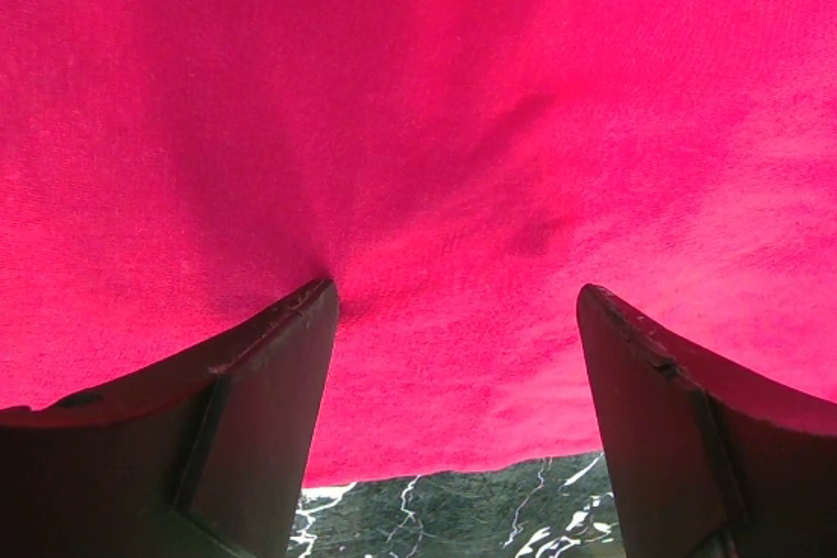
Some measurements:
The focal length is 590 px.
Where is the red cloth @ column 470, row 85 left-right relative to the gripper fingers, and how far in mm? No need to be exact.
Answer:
It's 4 millimetres to the right.
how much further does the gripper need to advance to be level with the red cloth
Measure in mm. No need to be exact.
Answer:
22 millimetres forward.
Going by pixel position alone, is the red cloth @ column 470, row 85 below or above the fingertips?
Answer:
In the camera image, the red cloth @ column 470, row 85 is above the fingertips.
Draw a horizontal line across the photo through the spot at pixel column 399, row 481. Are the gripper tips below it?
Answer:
No.
